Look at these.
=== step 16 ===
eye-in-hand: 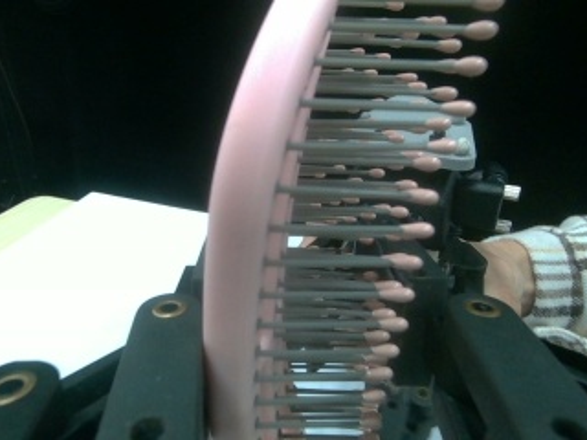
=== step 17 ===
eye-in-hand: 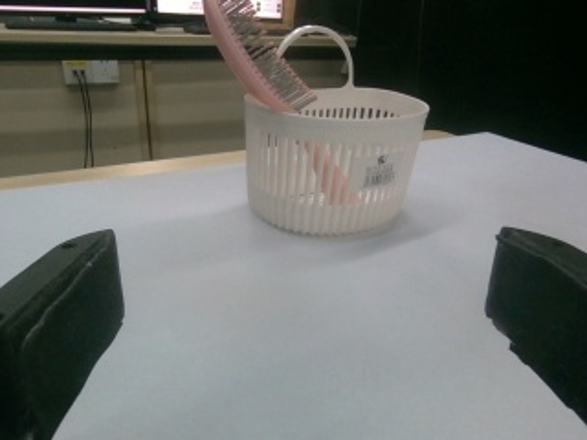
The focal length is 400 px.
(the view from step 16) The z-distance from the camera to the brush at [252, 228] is 2 inches.
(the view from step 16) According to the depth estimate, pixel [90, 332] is 13 inches from the camera.
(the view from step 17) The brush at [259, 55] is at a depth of 11 inches.
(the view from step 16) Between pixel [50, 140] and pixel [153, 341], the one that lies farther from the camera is pixel [50, 140].
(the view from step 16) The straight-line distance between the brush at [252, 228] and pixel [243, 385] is 1 inch.
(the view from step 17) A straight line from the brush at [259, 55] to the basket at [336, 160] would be 4 inches long.
